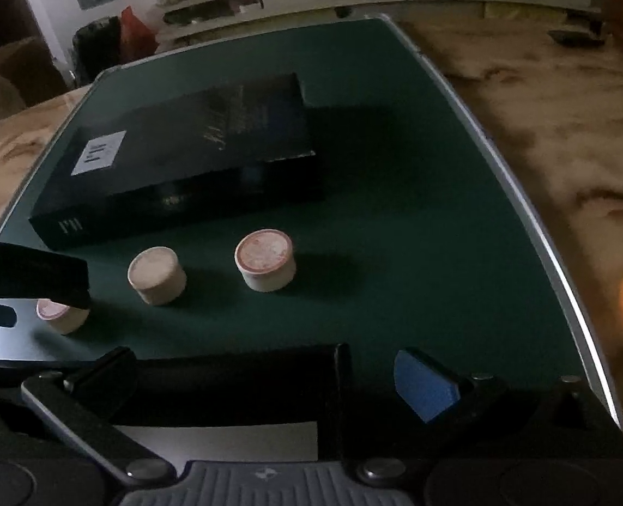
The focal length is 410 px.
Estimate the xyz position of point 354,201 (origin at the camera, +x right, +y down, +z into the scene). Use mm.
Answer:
(36, -42, 332)

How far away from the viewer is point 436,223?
30.5 centimetres

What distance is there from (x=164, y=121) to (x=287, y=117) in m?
0.132

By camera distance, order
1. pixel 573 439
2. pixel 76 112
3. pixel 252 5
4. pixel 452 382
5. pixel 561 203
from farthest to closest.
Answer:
pixel 252 5, pixel 76 112, pixel 561 203, pixel 452 382, pixel 573 439

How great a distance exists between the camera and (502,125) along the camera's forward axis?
15.94 inches

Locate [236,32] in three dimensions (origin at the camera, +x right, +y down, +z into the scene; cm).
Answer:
(-33.1, -104.0, 169.0)

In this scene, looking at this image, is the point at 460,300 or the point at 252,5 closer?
the point at 460,300

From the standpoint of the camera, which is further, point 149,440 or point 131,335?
point 131,335

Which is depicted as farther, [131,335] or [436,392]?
[131,335]

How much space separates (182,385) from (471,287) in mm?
195

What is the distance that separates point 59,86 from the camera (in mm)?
1339

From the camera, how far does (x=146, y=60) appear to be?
2.186ft

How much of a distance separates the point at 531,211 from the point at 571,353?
0.123 metres

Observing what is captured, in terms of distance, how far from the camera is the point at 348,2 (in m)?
1.607

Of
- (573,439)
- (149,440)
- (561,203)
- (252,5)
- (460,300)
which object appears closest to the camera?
(573,439)

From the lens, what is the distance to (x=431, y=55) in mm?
542

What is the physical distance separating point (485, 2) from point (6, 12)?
104.83 inches

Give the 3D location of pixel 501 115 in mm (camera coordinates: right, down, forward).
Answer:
(225, -159, 419)

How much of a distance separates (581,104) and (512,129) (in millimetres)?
153

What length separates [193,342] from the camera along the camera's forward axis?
26.2 centimetres

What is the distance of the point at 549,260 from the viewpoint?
10.43 inches

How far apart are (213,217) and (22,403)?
27.6 centimetres

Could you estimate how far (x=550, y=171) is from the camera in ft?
1.142
